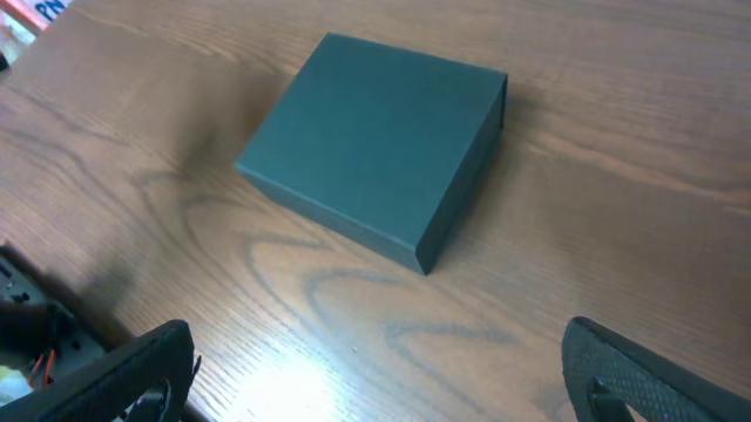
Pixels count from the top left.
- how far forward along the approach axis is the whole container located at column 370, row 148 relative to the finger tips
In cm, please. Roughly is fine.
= 25
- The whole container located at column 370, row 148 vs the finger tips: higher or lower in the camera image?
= higher
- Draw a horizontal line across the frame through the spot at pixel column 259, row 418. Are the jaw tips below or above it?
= above
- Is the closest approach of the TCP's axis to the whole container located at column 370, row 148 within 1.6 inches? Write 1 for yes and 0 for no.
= 1
